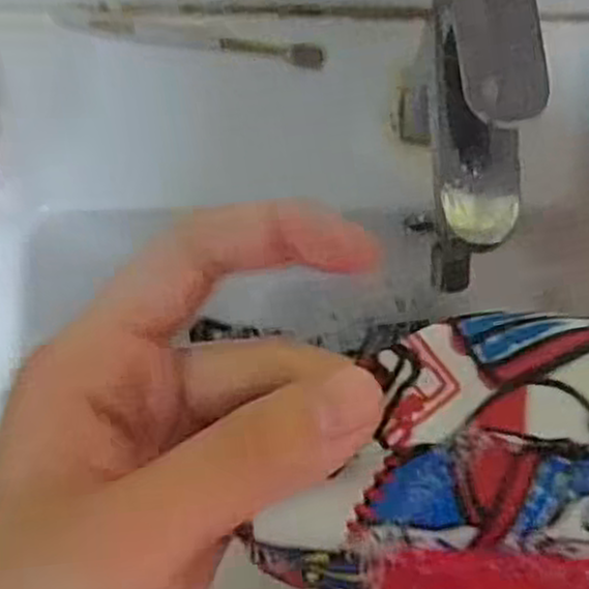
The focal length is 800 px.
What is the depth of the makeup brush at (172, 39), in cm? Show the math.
Opposite edges: (52, 17), (327, 58)
Physical span across the line of sight ≈ 18.7 cm
Span in pixels = √((327 − 52)² + (58 − 17)²) = 278 px
Depth = focal length × physical span / span in pixels = 800 × 18.7 / 278 = 53.8 cm
